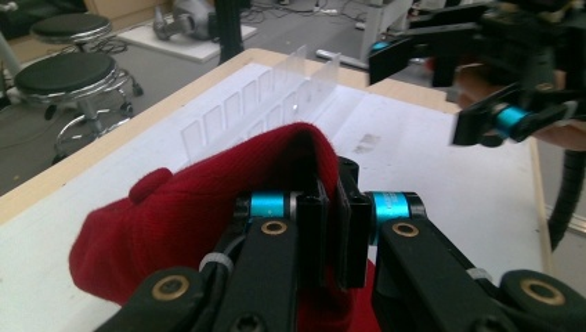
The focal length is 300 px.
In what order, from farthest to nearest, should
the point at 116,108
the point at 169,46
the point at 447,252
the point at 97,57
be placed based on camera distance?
the point at 169,46, the point at 116,108, the point at 97,57, the point at 447,252

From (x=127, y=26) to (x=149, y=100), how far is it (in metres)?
1.30

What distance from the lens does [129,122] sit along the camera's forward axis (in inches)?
19.05

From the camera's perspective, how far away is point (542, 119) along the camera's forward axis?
15.2 cm

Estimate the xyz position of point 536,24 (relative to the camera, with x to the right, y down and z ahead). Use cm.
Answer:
(14.9, -8.7, 18.2)

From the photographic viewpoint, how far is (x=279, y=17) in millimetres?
2802

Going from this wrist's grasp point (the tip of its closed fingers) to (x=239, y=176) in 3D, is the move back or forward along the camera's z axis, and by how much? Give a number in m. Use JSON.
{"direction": "back", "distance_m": 0.020}

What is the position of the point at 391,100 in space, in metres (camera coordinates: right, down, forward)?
(0.169, -0.113, 0.513)

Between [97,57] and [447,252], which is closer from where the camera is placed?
[447,252]

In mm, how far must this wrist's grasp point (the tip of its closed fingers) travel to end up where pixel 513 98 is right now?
125

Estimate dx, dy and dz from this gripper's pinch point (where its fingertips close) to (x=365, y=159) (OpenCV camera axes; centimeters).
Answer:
(8.7, -1.6, 28.7)

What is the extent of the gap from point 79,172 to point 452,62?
44.5 cm

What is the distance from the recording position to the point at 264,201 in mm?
87

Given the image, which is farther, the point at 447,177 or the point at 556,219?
the point at 447,177

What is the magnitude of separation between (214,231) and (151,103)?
1788 millimetres

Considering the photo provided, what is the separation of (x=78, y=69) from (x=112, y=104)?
525 millimetres

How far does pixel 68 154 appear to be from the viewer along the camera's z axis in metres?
1.26

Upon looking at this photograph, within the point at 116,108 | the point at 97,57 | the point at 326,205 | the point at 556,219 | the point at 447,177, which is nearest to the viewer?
the point at 326,205

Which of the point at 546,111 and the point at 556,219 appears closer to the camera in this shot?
the point at 546,111

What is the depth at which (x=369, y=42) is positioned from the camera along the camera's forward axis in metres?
1.92

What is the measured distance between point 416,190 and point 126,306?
35.7 cm

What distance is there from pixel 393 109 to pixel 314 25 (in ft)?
8.03

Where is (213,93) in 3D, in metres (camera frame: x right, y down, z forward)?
(-0.140, -0.128, 0.527)

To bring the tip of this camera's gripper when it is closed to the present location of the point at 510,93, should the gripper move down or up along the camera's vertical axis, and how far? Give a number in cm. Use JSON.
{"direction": "up", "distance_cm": 4.6}

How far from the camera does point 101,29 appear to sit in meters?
1.38

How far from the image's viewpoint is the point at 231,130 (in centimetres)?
40.7

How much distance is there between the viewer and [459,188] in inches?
14.39
